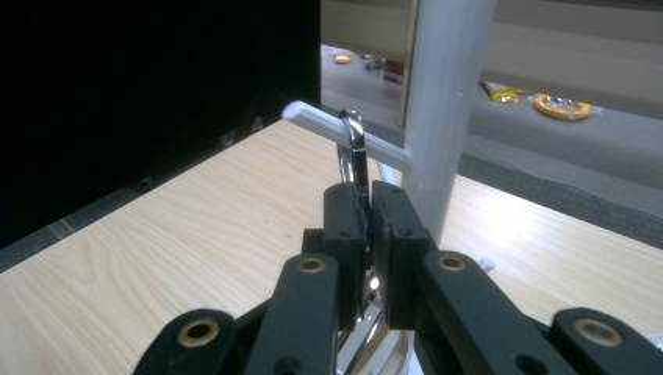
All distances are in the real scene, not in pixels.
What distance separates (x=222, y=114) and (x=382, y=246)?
126.5 centimetres

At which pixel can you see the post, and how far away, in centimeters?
[446, 100], 10.5 centimeters

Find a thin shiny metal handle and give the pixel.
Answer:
[355,144]

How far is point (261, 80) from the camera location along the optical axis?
131.5 centimetres

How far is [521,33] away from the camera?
1.327m

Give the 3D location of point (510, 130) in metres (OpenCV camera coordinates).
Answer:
(0.958, -0.303, 1.805)

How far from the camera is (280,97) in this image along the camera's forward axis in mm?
1437

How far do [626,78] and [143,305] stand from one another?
1569mm

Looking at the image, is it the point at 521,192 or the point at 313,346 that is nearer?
the point at 313,346

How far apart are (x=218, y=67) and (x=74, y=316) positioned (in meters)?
1.011

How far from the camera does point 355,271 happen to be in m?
0.079

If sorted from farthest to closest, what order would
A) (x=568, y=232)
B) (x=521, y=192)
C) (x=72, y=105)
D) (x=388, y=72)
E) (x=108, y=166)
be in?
(x=388, y=72) > (x=521, y=192) > (x=108, y=166) > (x=72, y=105) > (x=568, y=232)

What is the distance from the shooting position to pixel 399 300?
0.260 feet

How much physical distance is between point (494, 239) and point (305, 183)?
0.222m

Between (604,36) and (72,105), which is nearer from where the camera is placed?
(72,105)

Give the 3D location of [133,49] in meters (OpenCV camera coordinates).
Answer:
(-0.531, -0.372, 0.908)

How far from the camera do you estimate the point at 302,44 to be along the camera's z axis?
4.635ft

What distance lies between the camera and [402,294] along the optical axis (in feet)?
0.259

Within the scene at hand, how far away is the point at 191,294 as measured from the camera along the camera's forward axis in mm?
305
